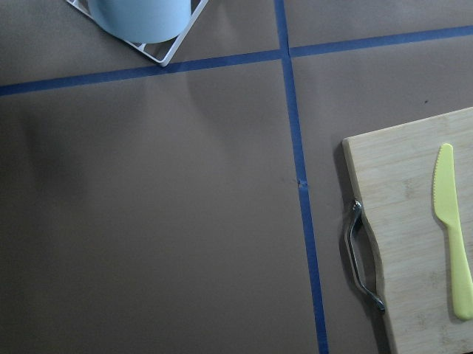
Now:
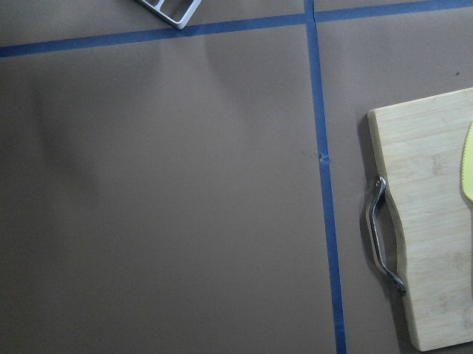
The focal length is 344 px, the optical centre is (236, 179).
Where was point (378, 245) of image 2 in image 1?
[356, 266]
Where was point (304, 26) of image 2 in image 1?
[279, 61]
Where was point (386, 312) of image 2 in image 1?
[367, 330]
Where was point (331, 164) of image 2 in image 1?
[309, 190]
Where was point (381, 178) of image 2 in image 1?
[357, 202]
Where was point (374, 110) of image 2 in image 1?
[348, 139]
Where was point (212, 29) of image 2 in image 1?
[194, 65]
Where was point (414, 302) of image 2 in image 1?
[393, 321]
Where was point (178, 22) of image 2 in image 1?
[161, 61]
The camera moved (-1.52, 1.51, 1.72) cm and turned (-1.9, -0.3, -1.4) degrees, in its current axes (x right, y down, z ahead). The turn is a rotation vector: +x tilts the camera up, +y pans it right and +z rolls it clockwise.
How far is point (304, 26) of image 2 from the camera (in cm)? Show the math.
Match in image 1: (279, 61)
Lens distortion: small
Corrected for the turn = (279, 61) rotated by (1.9, 0.3, 1.4) degrees = (284, 49)
Disparity in y = 49 − 26 = 23 px
Pixels from centre = 49 − 179 = -130 px
Depth = (focal length × move down − pixels from centre × move ahead) / disparity = (344 × 1.51 − (-130) × 1.72) / 23 = (519.44 − (-223.6)) / 23 = 743.04 / 23 = 32.3 cm
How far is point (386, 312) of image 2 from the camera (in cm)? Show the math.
Match in image 1: (367, 330)
Lens distortion: small
Corrected for the turn = (367, 330) rotated by (1.9, 0.3, 1.4) degrees = (364, 320)
Disparity in x = 364 − 386 = -22 px
Pixels from centre = 364 − 236 = 128 px
Depth = (focal length × move right − pixels from centre × move ahead) / disparity = (344 × (-1.52) − 128 × 1.72) / (-22) = (-522.88 − 220.16) / (-22) = -743.04 / (-22) = 33.8 cm
